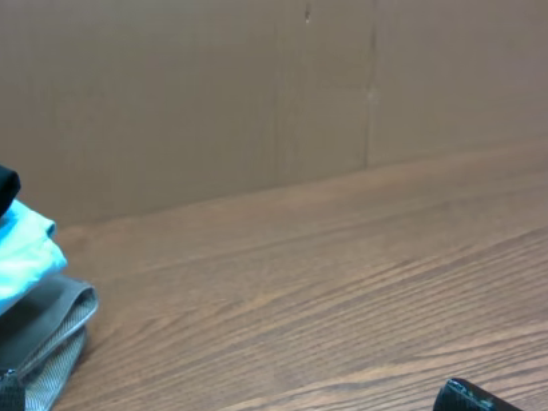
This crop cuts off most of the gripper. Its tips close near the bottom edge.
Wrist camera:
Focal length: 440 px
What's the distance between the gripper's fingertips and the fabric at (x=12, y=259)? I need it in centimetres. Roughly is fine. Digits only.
22
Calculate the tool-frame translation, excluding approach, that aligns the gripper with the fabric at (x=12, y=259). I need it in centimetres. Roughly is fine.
left by 13, then down by 5
